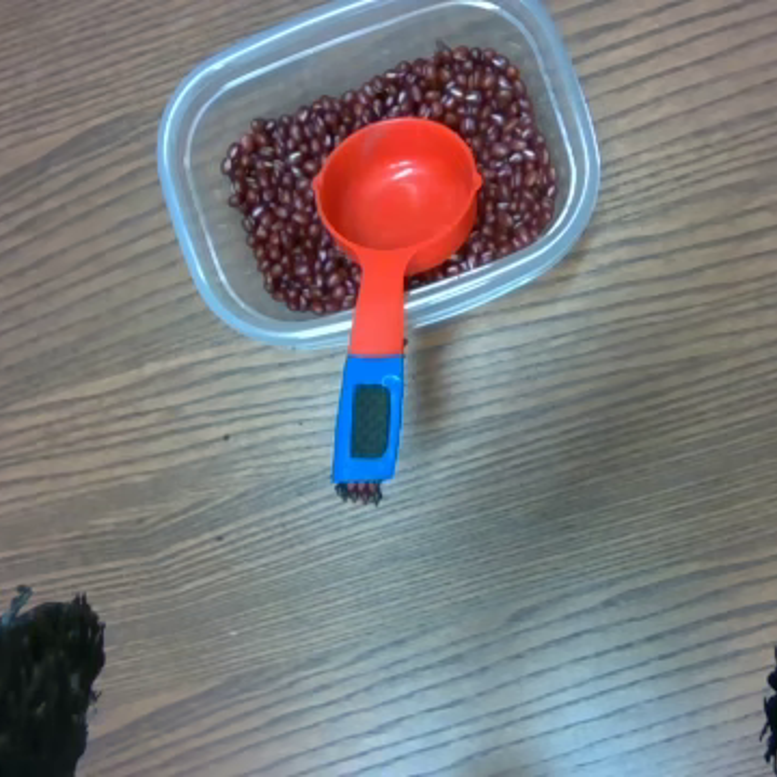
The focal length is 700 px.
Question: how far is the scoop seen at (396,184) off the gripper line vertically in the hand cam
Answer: up 25 millimetres

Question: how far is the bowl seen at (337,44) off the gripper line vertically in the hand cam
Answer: up 79 millimetres

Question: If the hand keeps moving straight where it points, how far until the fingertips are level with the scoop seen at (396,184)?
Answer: 232 millimetres

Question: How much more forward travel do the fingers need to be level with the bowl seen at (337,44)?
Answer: 224 millimetres

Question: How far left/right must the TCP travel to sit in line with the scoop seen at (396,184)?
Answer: left 22 millimetres

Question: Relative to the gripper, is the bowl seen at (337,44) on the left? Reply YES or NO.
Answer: YES

